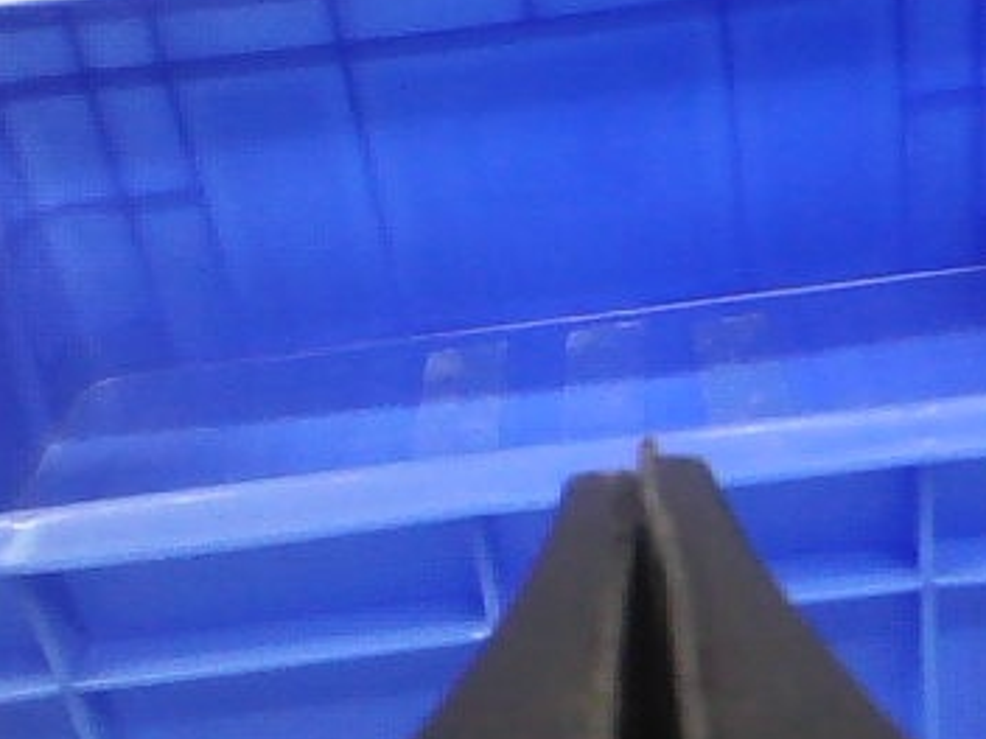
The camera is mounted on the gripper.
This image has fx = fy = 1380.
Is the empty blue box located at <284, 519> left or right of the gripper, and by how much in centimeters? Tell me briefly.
Approximately 5.3 centimetres to the left.
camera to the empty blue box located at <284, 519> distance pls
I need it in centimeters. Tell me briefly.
Maybe 20.9 centimetres.
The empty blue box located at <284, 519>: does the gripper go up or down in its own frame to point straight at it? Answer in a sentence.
Move the gripper down.
